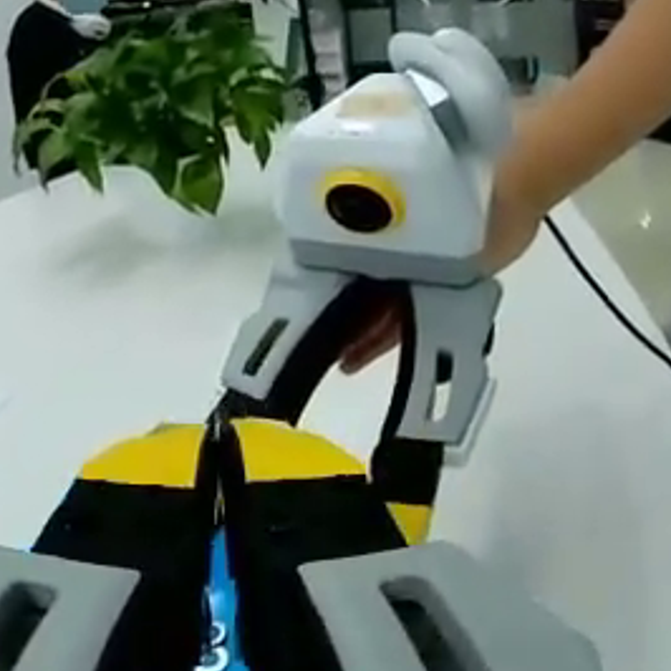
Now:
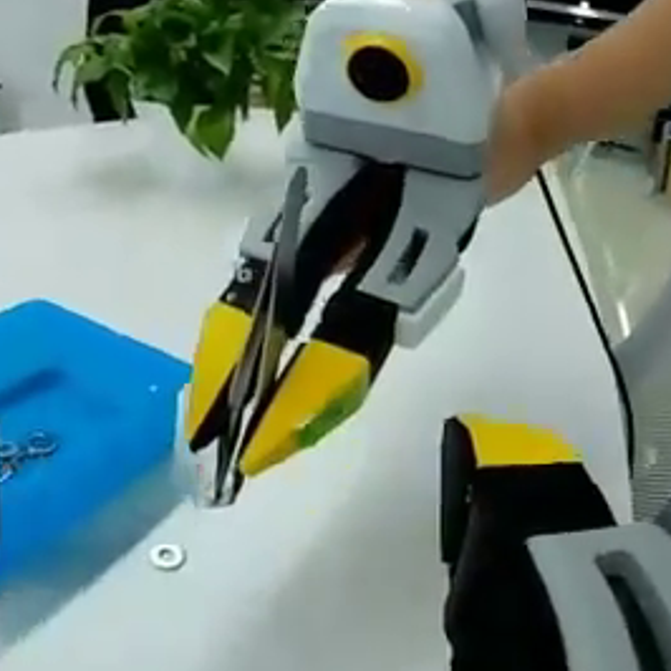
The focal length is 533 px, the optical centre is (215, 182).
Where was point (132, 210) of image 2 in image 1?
[139, 293]
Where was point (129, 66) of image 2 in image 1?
[95, 134]
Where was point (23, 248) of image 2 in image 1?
[47, 375]
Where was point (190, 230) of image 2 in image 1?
[212, 306]
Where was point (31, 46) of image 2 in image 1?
out of view
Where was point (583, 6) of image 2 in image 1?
out of view
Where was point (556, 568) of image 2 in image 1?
on the gripper
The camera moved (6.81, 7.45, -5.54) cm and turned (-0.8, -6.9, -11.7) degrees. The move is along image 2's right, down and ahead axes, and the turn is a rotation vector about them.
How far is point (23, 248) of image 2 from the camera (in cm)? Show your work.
Match in image 1: (47, 375)
Lens distortion: too large to triangulate
Estimated depth ≈ 53.3 cm
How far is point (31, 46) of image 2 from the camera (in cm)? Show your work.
Match in image 1: out of view, so can't triangulate
Estimated depth ≈ 315.0 cm
